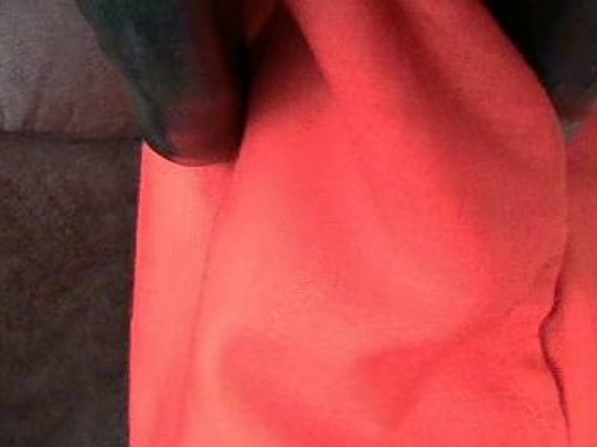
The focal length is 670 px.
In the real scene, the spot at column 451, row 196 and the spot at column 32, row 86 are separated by 23 centimeters, point to point.
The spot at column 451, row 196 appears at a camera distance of 7 centimeters.
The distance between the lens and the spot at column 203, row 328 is 10 centimeters.
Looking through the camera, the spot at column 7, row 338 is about 29 centimeters away.
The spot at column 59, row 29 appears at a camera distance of 26 centimeters.
